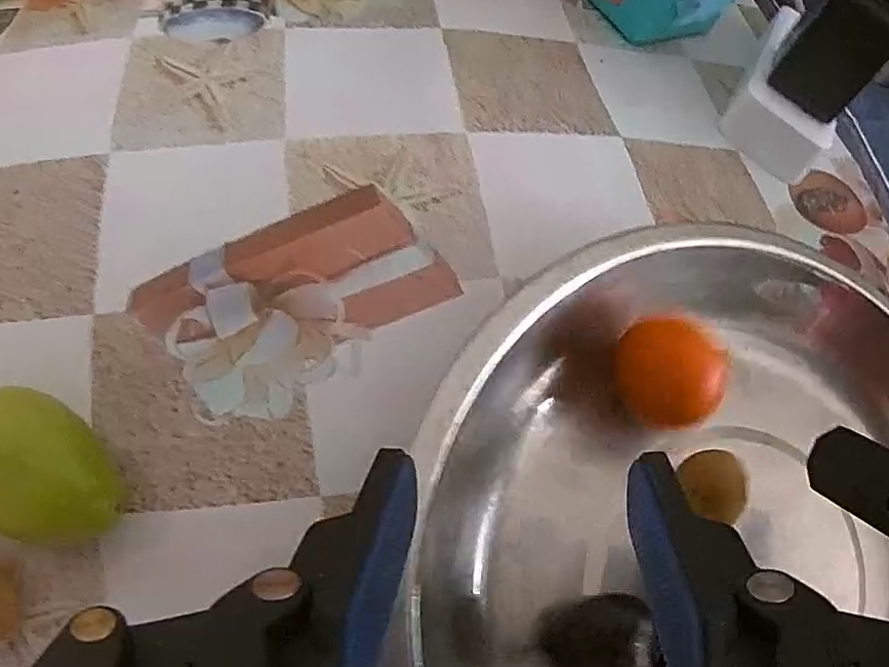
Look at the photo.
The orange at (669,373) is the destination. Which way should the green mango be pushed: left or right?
Right.
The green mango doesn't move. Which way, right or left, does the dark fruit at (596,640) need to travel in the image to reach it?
Left.
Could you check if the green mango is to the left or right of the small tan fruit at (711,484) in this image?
Left.
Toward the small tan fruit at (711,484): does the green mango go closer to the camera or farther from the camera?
Farther.
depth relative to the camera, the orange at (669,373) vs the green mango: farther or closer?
Farther.
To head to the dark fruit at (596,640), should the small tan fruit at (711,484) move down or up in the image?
Down.
